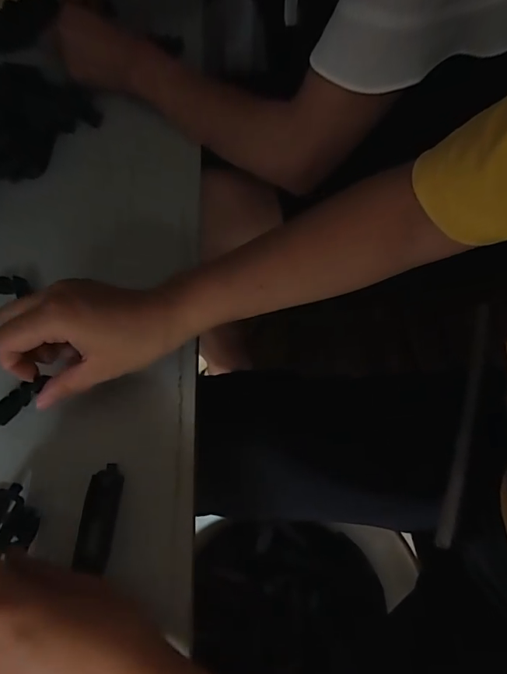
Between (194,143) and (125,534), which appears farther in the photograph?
(194,143)

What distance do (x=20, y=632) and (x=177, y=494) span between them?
5.07 inches

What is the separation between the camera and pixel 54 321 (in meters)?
0.269

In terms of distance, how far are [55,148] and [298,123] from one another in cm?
26.0

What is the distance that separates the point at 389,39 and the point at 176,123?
0.215 metres

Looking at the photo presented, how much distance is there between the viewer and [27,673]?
17.2 cm

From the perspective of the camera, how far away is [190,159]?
48.5 centimetres

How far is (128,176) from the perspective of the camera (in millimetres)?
478

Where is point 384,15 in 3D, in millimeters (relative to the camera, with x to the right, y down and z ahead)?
(95, -235, 365)

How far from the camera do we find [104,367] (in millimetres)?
287

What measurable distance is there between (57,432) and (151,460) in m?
0.070

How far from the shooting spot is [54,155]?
48.2 centimetres

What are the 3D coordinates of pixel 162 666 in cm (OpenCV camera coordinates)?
(-4.1, 14.9, 18.7)

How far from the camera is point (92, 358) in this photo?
0.923 ft

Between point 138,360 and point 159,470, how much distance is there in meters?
0.078

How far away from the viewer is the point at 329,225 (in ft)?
1.080

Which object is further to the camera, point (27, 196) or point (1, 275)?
point (27, 196)

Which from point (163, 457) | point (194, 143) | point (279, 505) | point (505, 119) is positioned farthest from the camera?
point (194, 143)

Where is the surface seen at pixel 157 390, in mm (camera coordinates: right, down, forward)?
(-73, 41, 330)

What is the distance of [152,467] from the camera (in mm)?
302

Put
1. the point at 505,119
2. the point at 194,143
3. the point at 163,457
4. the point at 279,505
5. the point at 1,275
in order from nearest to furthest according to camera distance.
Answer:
the point at 505,119 → the point at 163,457 → the point at 1,275 → the point at 279,505 → the point at 194,143

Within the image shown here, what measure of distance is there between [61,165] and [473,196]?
39.6 centimetres

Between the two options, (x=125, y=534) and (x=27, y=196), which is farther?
(x=27, y=196)
